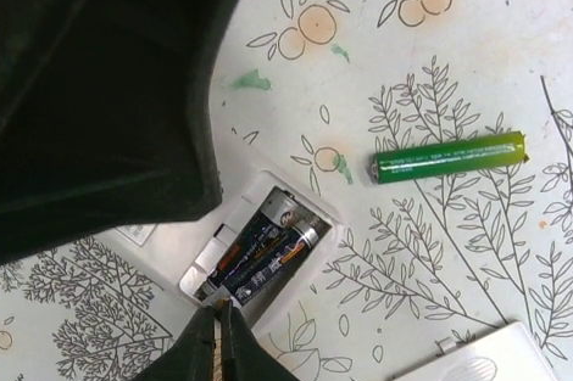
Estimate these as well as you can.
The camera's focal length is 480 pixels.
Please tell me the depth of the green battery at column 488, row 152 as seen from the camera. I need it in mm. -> Looks like 142 mm.
